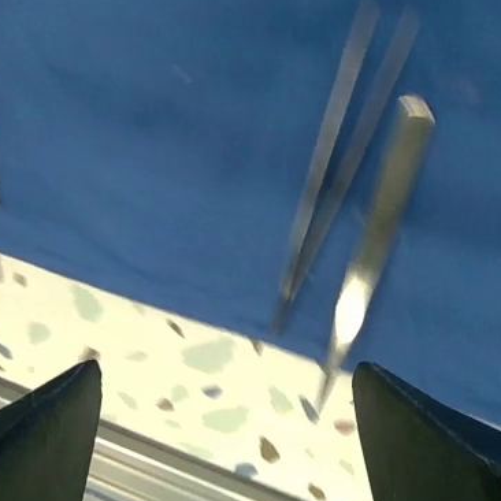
Query: Say whether the thin ribbed steel instrument at <414, 129> is less than 4 centimeters from the pincer tips.
Result: no
